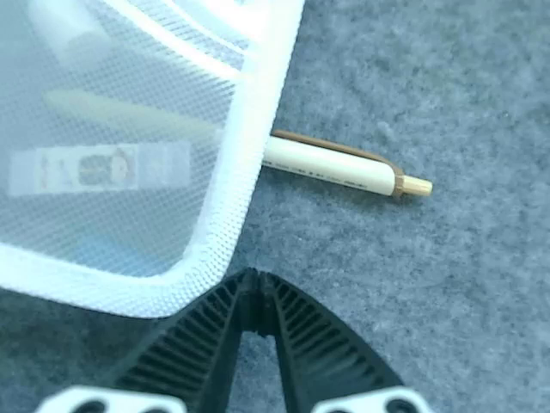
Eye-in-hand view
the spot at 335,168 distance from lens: 132 mm.
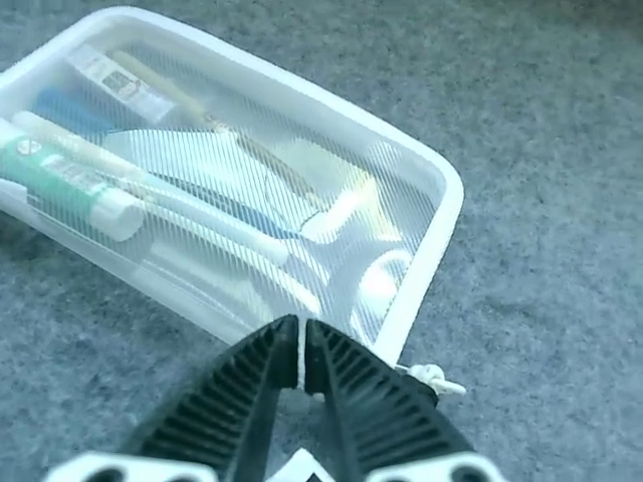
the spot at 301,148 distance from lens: 228 mm.
